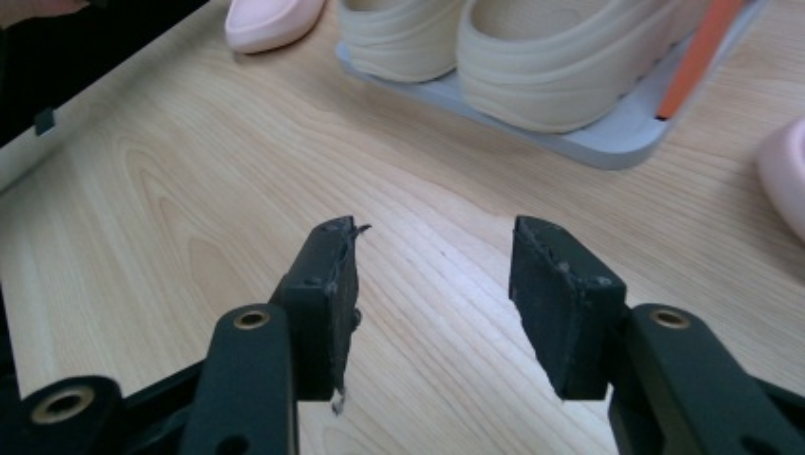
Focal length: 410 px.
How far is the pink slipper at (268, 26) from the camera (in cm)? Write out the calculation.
Real size ≈ 7.9 cm
Opposite edges: (226, 26), (312, 26)
Size in the image = 312 − 226 = 86 px
Distance = focal length × real size ÷ size in the image = 410 × 7.9 ÷ 86 = 37.7 cm
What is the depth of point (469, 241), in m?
0.208
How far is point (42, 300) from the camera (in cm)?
27.8
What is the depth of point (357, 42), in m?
0.252
